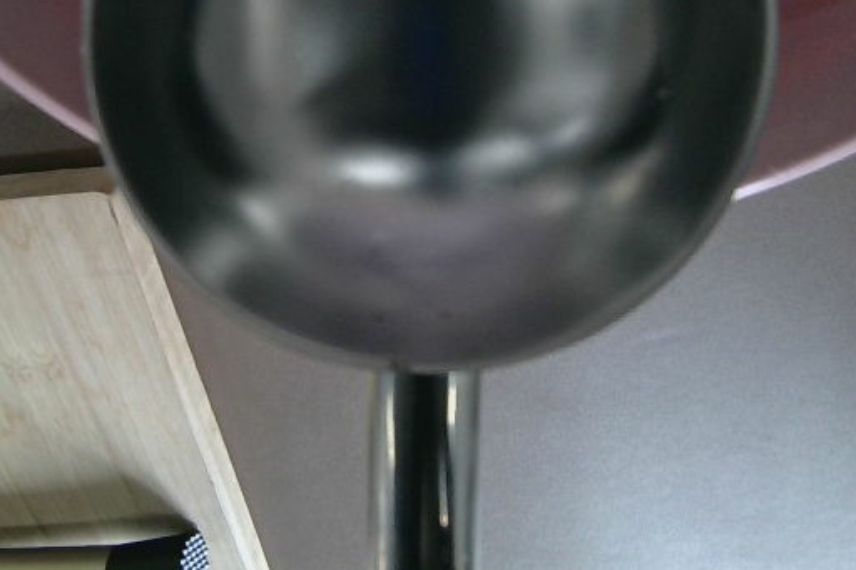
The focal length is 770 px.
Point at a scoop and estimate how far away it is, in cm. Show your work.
Location: (433, 61)
Opposite edges: (136, 203), (724, 203)
Span in the image = 724 - 136 = 588 px
Physical span: about 9.5 cm
Depth = focal length * physical span / span in the image = 770 * 9.5 / 588 = 12.4 cm
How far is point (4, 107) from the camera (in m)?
0.237
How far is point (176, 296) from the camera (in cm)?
27.6
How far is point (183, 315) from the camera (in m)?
0.281
